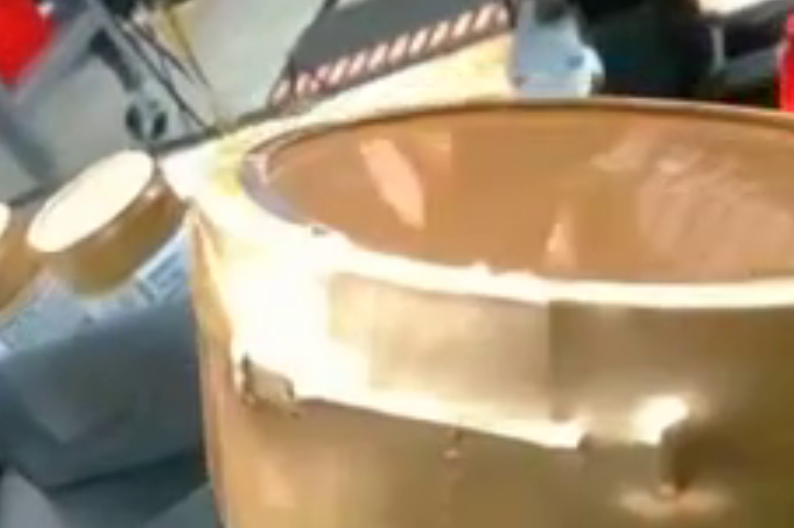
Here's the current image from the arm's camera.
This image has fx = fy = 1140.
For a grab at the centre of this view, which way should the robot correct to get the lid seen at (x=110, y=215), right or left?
left

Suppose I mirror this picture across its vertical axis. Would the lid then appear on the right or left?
right

